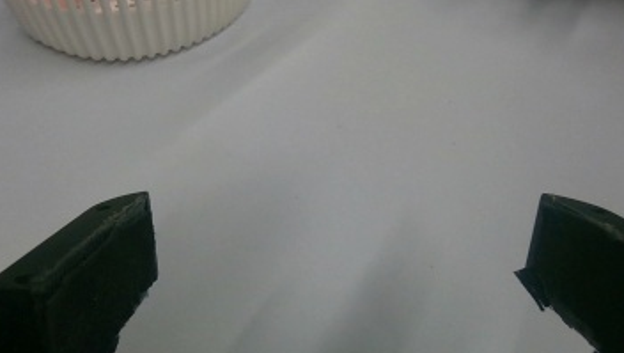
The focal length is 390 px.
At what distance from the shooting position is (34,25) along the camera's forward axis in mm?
200

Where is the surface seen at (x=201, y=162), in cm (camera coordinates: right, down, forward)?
(-5.2, -0.7, 18.1)

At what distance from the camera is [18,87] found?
7.76 inches

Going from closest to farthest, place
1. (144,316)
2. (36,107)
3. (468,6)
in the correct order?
(144,316) → (36,107) → (468,6)

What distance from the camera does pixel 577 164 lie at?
210 millimetres

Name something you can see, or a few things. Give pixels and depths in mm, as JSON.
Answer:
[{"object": "basket", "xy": [121, 13], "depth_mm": 189}]

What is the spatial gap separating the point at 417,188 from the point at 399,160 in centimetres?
1.9

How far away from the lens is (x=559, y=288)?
80 millimetres

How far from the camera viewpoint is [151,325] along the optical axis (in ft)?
0.43

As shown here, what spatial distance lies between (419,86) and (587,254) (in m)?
0.18

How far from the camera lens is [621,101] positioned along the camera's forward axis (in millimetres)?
253

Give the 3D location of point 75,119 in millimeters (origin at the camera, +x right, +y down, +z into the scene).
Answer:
(-117, -28, 188)

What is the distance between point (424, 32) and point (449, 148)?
11.5 centimetres

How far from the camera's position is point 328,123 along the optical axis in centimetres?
20.7

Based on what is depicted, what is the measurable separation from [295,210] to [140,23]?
0.415ft

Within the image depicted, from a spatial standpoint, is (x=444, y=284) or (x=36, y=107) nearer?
(x=444, y=284)

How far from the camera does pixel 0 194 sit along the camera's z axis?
0.16 meters

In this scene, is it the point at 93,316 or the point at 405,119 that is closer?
the point at 93,316
